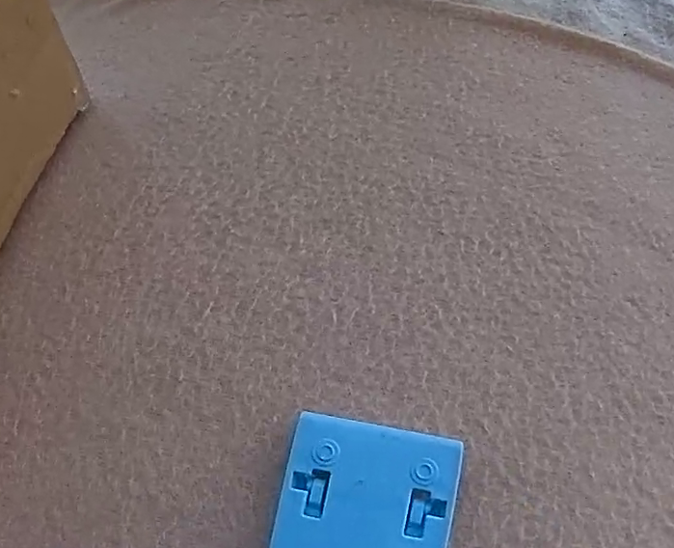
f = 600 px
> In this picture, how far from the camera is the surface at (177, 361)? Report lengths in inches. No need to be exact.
Approximately 6 inches.
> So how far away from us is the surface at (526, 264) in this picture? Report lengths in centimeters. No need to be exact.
Close to 16 centimeters.
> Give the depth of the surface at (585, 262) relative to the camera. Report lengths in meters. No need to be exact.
Around 0.16 meters.
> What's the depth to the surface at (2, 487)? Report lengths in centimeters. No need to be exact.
It's 13 centimeters away.
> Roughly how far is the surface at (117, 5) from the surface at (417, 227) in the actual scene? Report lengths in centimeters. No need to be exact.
Best guess: 18 centimeters.
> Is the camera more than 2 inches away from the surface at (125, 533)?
Yes
